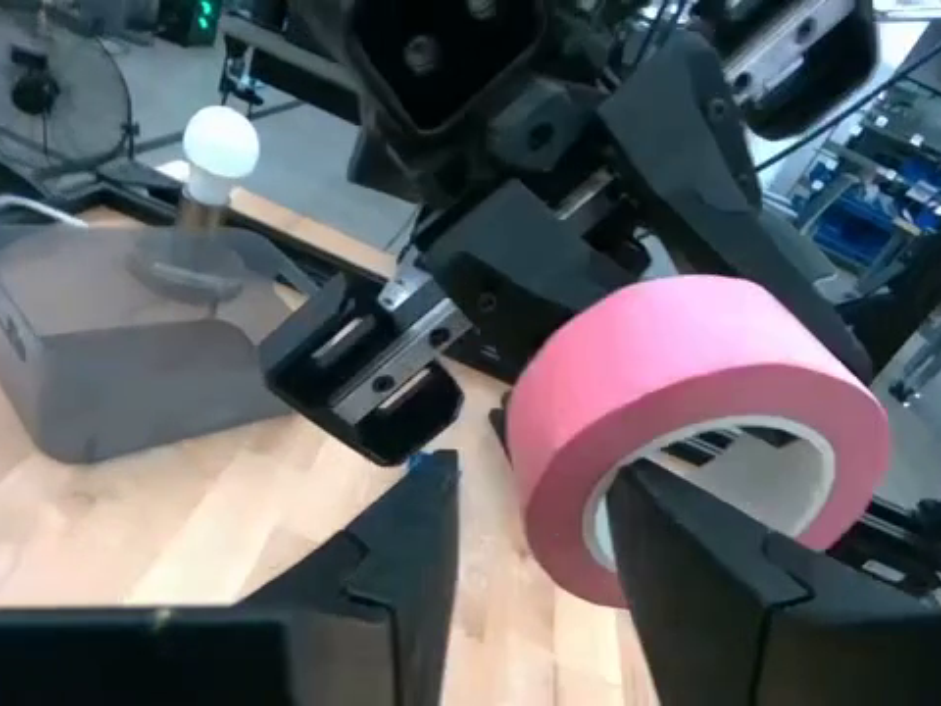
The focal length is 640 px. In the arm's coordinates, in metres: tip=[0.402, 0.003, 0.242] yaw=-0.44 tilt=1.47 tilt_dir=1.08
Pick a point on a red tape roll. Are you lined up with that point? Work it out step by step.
Red tape roll: at (685, 359)
Going straight down, the gripper lands at: (528, 470)
Offset right in the image ~ 0.014 m
Offset up in the image ~ 0.001 m
Image right, in the arm's axes = (cos(yaw), sin(yaw)) = (cos(-0.44), sin(-0.44)) = (0.905, -0.426)
Image up, in the arm's axes = (-sin(yaw), cos(yaw)) = (0.426, 0.905)
Move = offset right * image right + offset up * image up = 0.014 * (0.905, -0.426) + 0.001 * (0.426, 0.905) = (0.013, -0.005) m
New position = tip + move = (0.402, 0.003) + (0.013, -0.005) = (0.415, -0.002) m
Length of the move = sqrt(0.013**2 + (-0.005)**2) = 0.014 m
Lined up (within 0.02 m)? 0.014 < 0.02, so yes
